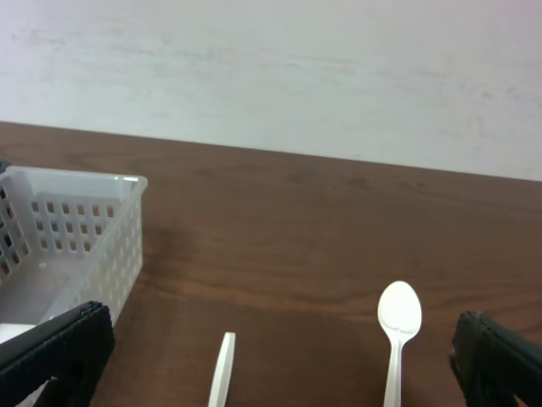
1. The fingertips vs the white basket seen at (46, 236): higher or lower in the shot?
lower
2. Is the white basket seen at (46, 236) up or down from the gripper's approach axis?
down
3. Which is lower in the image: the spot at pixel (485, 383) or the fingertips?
the spot at pixel (485, 383)
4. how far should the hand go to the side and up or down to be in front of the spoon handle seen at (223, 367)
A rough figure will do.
4cm to the left, then 15cm down
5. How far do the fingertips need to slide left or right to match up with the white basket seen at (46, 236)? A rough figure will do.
22cm to the left
